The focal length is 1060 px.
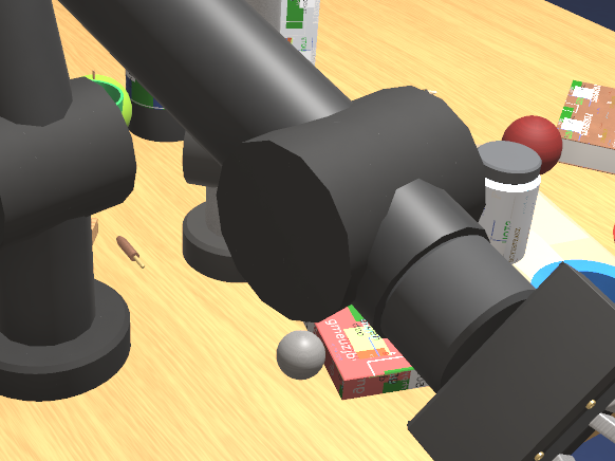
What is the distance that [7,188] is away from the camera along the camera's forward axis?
70.6cm

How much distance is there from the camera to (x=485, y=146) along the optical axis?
3.251ft

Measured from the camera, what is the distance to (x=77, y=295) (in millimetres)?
809

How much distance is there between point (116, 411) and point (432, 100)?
1.241ft

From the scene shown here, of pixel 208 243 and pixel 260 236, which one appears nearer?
pixel 260 236

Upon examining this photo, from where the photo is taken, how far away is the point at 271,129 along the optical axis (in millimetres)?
559

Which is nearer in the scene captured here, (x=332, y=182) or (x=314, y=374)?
(x=332, y=182)

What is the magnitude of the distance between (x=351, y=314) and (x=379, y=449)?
0.460 ft

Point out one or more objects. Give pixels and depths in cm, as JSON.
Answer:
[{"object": "ball", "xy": [300, 354], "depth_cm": 83.2}, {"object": "jar", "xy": [509, 196], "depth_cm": 96.4}, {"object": "plug", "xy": [129, 251], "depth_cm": 98.0}]

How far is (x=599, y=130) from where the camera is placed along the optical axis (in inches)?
47.73

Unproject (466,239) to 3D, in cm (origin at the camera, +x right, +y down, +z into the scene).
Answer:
(7.9, 0.4, 52.2)

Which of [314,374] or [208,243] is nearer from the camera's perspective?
[314,374]

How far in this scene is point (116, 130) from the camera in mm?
761

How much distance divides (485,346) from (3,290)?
0.425 meters

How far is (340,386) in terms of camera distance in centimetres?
83.6

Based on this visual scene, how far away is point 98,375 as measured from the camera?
822mm

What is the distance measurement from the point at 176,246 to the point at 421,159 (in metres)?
0.495

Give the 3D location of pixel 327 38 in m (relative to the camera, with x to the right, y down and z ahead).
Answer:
(0.027, -0.266, 1.468)
